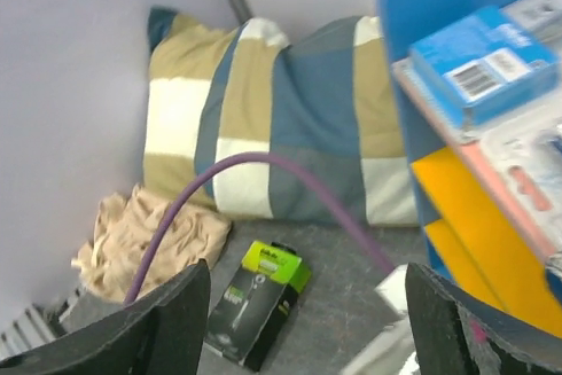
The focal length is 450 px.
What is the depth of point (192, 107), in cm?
78.4
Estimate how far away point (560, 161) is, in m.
0.267
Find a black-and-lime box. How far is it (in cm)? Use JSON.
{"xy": [252, 310], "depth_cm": 68.6}
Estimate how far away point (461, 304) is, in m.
0.102
